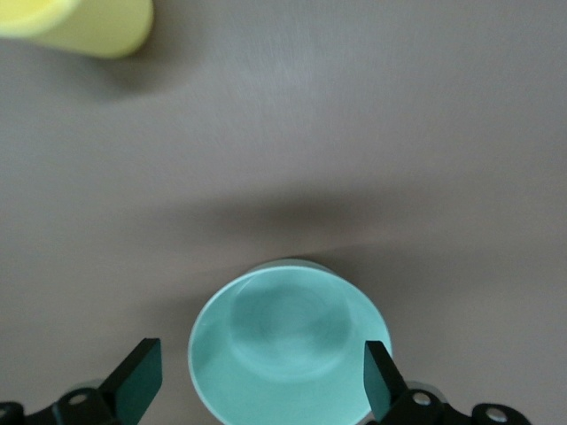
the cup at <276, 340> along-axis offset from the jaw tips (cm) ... 9
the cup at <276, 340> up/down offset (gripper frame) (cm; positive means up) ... -4
